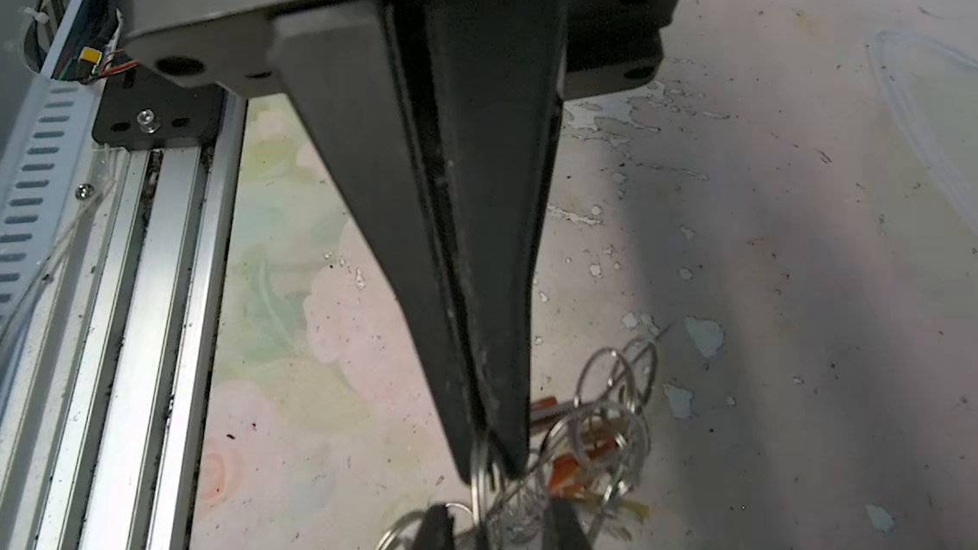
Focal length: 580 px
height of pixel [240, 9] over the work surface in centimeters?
23.1 cm
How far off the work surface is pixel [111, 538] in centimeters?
0.0 cm
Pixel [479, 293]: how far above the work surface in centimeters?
21.1 cm
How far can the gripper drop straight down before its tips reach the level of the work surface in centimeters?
18.4 cm
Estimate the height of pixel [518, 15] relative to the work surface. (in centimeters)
23.2 cm
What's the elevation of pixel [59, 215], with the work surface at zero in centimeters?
0.0 cm
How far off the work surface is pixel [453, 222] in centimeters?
21.4 cm
